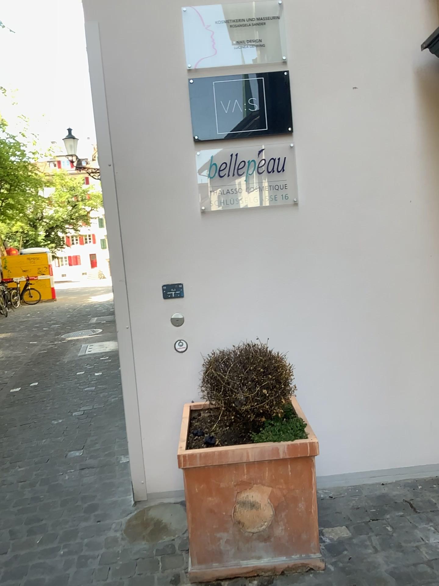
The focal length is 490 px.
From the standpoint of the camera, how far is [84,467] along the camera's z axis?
10.2 ft

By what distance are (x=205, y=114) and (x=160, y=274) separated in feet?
2.76

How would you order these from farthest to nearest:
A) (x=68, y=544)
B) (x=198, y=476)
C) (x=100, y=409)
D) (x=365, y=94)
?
(x=100, y=409) > (x=365, y=94) > (x=68, y=544) > (x=198, y=476)

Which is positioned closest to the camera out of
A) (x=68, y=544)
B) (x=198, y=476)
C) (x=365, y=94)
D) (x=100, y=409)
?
(x=198, y=476)

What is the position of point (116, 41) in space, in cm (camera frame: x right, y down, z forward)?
(-52, -125, 244)

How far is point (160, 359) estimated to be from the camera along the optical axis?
255 cm

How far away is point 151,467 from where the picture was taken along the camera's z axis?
2576 millimetres

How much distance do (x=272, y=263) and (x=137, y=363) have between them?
875 mm

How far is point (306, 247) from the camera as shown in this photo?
2.53 m

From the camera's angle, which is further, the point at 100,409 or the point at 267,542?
the point at 100,409

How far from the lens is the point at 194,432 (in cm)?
221

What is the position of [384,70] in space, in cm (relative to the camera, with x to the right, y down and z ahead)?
(83, -111, 247)

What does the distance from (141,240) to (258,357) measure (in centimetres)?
90

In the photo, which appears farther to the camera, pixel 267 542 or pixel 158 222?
pixel 158 222

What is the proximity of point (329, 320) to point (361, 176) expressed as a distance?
760mm

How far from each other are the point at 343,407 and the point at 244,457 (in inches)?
34.3

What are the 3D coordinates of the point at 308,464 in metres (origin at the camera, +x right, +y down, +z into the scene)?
(0.36, 0.70, 1.97)

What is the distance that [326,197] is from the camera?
251 centimetres

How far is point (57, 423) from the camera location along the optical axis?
12.9 ft

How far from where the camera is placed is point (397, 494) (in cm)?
246

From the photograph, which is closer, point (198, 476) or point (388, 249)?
point (198, 476)

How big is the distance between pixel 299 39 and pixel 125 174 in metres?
1.11

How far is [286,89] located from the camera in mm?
2461
